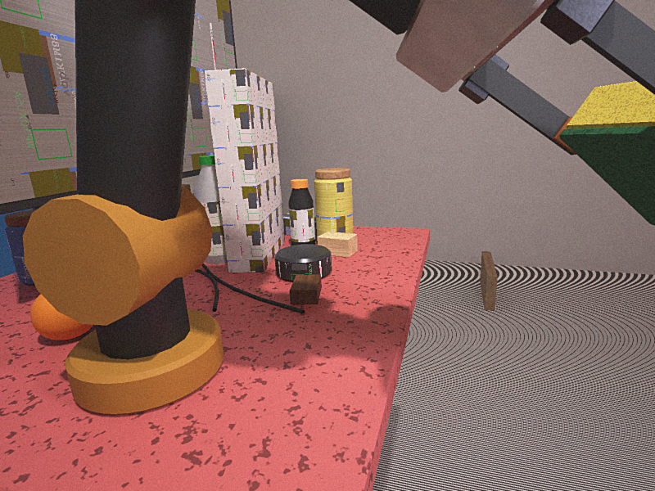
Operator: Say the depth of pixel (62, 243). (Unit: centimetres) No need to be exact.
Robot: 28
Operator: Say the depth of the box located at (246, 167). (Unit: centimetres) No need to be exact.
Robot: 57
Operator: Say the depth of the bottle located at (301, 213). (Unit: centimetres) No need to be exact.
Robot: 70
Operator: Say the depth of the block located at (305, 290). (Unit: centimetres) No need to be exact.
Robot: 49
